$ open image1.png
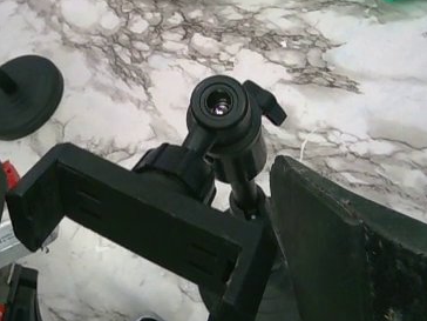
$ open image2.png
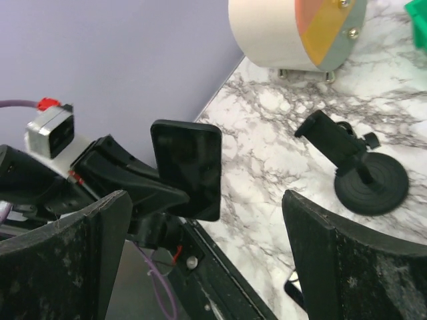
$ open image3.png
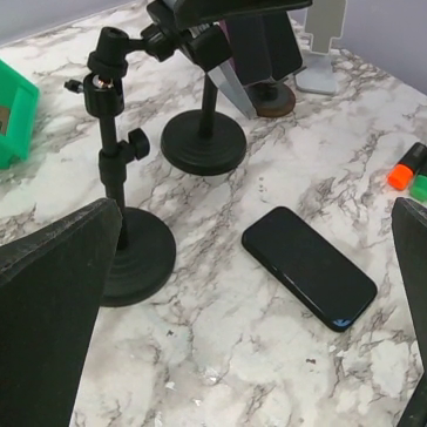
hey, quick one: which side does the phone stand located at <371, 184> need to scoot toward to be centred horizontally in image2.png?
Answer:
left
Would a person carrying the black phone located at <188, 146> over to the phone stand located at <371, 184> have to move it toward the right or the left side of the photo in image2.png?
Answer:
right
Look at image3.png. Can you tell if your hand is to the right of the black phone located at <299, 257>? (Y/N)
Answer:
N
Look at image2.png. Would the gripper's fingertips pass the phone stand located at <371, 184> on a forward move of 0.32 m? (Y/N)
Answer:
Y
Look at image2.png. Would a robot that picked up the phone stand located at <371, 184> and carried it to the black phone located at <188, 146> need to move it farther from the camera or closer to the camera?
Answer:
closer
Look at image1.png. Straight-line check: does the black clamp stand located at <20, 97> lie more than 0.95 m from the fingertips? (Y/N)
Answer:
N
